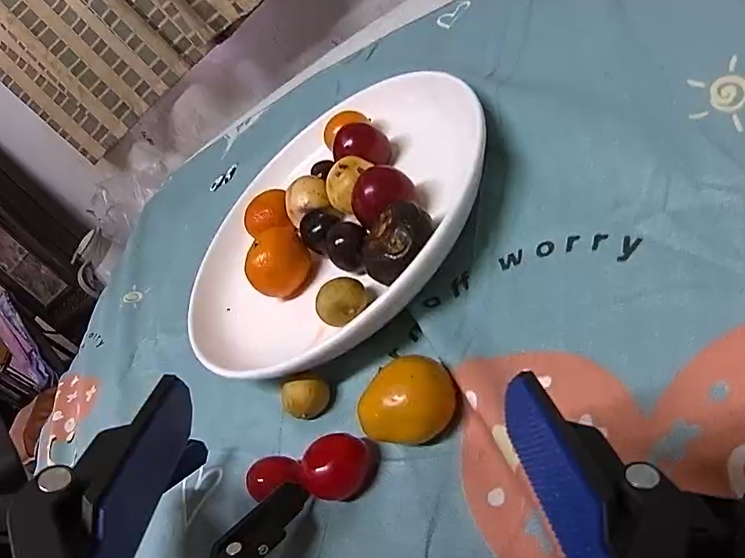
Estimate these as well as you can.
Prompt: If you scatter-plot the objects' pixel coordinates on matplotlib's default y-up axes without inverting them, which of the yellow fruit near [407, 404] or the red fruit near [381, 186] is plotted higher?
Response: The yellow fruit

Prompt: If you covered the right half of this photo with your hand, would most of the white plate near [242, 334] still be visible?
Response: Yes

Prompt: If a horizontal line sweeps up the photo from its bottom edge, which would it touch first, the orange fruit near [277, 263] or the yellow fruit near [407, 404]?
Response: The yellow fruit

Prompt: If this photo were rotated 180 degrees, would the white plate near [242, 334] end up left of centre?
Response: No

